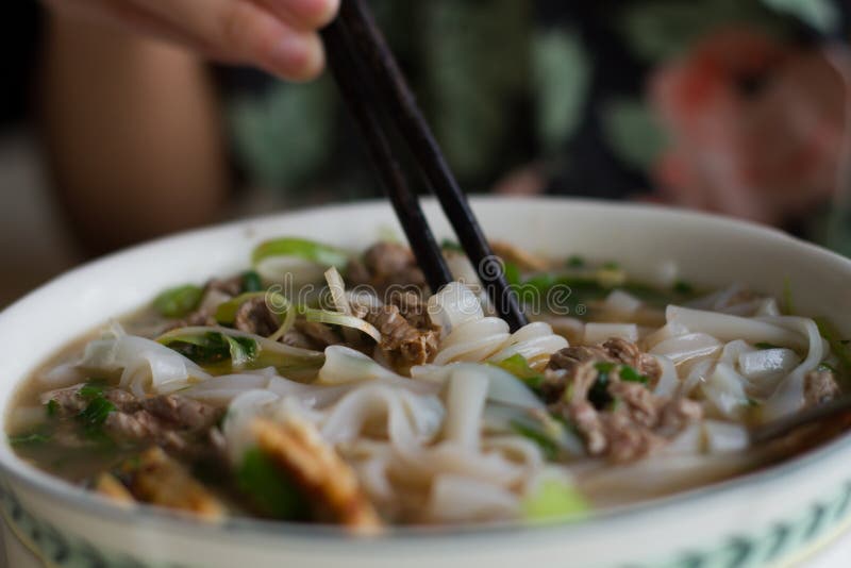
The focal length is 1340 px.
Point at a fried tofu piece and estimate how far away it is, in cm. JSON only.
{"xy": [318, 472], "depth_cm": 25.0}
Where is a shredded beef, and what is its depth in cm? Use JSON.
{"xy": [146, 418], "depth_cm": 29.8}
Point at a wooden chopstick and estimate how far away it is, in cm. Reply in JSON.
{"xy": [384, 156], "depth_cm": 35.0}
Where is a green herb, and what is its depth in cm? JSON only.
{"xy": [300, 252], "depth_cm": 37.8}
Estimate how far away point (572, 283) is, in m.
0.378
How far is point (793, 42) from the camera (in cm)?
52.1
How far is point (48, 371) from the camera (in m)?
0.328
